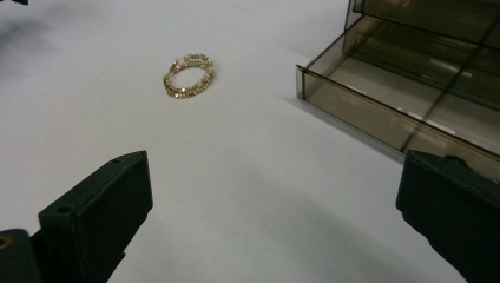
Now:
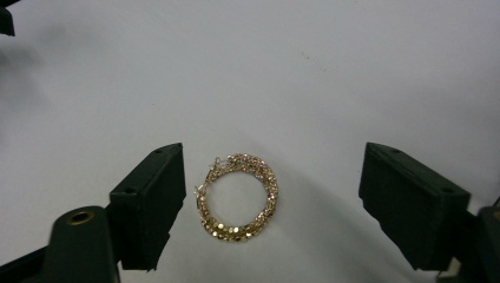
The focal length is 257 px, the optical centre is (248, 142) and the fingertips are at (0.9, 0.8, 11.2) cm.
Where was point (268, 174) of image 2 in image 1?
[208, 61]
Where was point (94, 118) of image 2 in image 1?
[93, 53]
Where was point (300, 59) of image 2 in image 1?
[235, 9]
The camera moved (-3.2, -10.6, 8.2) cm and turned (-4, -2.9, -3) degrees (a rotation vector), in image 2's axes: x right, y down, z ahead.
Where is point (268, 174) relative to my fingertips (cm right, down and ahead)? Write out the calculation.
Match in image 1: (208, 61)
Lens distortion: small
Corrected for the turn = (208, 61) rotated by (4, 2.9, 3) degrees = (225, 40)
Parallax in y = 40 - 174 = -134 px
Pixels from centre = 40 - 142 = -102 px
Depth = (focal length * move down - pixels from centre * move ahead) / parallax = (257 * (-10.6) - (-102) * 8.2) / (-134) = (-2724.2 - (-836.4)) / (-134) = -1887.8 / (-134) = 14.1 cm
Right of the camera = (x - centre x) * depth / focal length = (268 - 248) * 14.1 / 257 = 1.1 cm
Down from the camera = (y - centre y) * depth / focal length = (174 - 142) * 14.1 / 257 = 1.8 cm
Offset = (right, down, depth) - fingertips = (1.1, 1.8, 14.1) - (0.9, 0.8, 11.2) = (0.2, 1.0, 2.9) cm
Would the fingertips close on that exact spot? no
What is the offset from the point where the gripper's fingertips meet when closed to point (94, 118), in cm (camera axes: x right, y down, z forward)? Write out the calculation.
Match in image 1: (93, 53)
Lens distortion: small
Corrected for the turn = (93, 53) rotated by (4, 2.9, 3) degrees = (112, 28)
Parallax in y = 28 - 118 = -90 px
Pixels from centre = 28 - 142 = -114 px
Depth = (focal length * move down - pixels from centre * move ahead) / parallax = (257 * (-10.6) - (-114) * 8.2) / (-90) = (-2724.2 - (-934.8)) / (-90) = -1789.4 / (-90) = 19.9 cm
Right of the camera = (x - centre x) * depth / focal length = (94 - 248) * 19.9 / 257 = -11.9 cm
Down from the camera = (y - centre y) * depth / focal length = (118 - 142) * 19.9 / 257 = -1.9 cm
Offset = (right, down, depth) - fingertips = (-11.9, -1.9, 19.9) - (0.9, 0.8, 11.2) = (-12.8, -2.7, 8.7) cm
Would the fingertips close on that exact spot? no
